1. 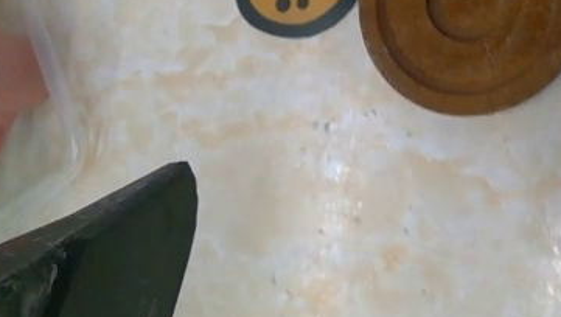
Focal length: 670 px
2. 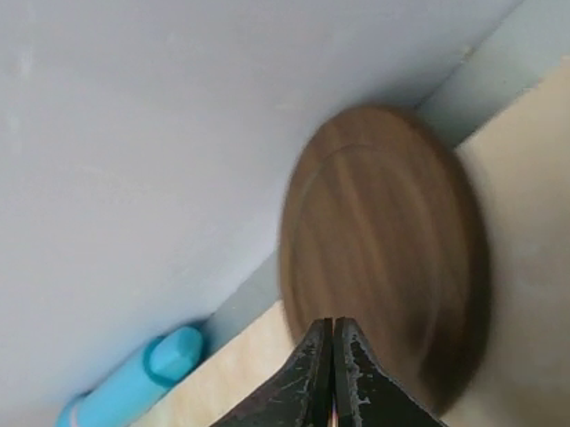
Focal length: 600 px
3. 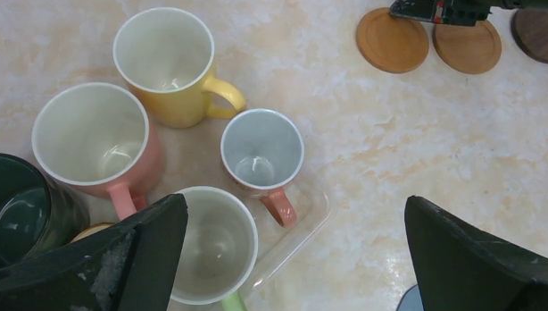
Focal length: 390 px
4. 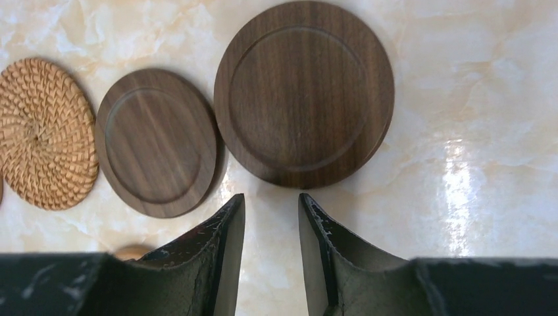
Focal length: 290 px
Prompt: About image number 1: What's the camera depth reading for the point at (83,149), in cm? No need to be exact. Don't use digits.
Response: Forty-five centimetres.

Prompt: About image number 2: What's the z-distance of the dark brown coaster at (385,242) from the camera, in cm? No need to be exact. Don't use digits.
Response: Fifteen centimetres.

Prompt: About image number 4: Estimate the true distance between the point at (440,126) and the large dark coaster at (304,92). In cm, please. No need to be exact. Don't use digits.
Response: Six centimetres.

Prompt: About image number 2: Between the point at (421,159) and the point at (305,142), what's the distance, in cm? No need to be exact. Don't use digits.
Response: Six centimetres.

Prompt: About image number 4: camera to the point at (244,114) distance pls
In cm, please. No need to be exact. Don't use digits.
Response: Fifteen centimetres.

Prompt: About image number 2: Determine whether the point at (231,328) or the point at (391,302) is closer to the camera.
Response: The point at (391,302).

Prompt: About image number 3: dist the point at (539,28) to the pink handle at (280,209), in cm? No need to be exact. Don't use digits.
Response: Forty-four centimetres.

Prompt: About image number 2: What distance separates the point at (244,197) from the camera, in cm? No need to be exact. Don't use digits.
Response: Twenty-two centimetres.

